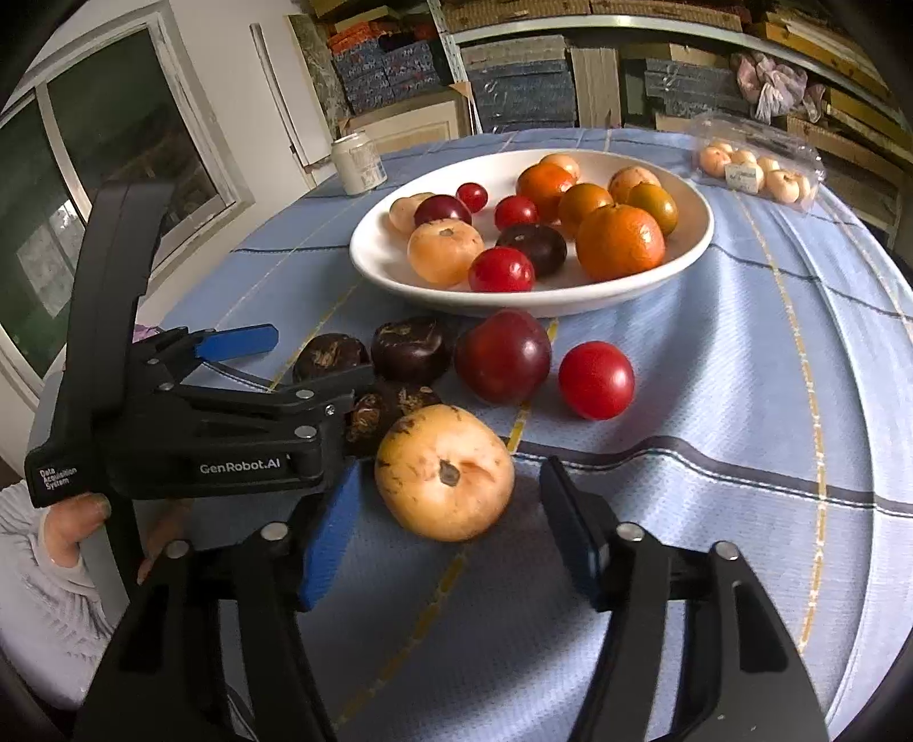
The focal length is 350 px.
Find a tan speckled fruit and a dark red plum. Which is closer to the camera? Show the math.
Tan speckled fruit: pixel (445, 474), depth ~ 10.7 cm
Dark red plum: pixel (503, 357), depth ~ 13.3 cm
Depths: 10.7 < 13.3
Closer to the camera: tan speckled fruit
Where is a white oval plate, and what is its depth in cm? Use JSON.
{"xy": [571, 303], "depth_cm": 14.2}
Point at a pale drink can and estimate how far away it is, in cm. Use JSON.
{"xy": [358, 163], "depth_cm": 41.6}
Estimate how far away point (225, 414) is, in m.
0.102
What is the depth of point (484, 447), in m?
0.114
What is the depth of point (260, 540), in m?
0.069
